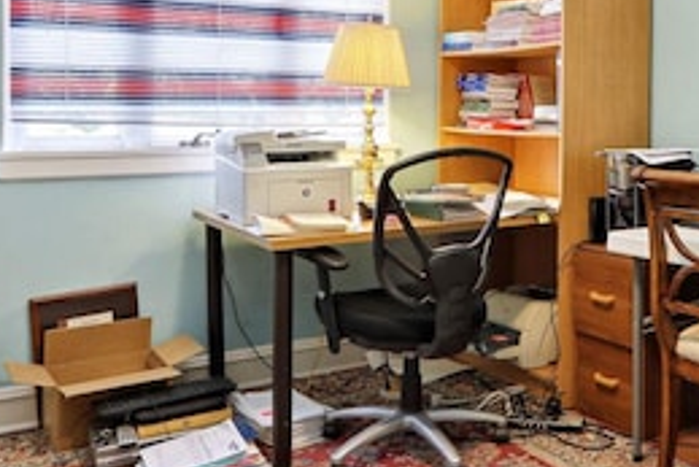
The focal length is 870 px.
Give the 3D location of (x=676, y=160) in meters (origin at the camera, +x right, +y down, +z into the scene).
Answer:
(1.18, -0.25, 2.98)

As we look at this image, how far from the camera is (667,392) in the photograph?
2.51m

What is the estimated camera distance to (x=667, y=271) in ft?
8.32

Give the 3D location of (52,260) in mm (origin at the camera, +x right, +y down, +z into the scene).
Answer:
(-1034, 71, 3453)

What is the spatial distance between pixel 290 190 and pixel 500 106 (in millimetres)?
1144

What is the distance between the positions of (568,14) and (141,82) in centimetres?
167

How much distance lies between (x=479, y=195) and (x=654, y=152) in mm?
778

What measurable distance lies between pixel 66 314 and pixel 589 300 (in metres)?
1.84

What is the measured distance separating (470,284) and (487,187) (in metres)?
1.23

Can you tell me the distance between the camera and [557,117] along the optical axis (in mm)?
3314

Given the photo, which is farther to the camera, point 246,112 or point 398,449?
point 246,112

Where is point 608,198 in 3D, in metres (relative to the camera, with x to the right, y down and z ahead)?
(0.95, -0.12, 3.08)

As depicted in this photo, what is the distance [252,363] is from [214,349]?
23 centimetres

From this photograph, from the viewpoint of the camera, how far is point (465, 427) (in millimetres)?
3197

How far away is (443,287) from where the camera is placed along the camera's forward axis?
2.78 metres

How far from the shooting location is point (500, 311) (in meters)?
3.68

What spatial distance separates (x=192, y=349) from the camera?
3.46 metres

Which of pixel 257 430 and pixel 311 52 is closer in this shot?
pixel 257 430

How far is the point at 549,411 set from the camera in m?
3.27

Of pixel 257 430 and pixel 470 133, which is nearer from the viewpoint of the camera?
pixel 257 430

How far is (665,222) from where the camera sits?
2.39 metres
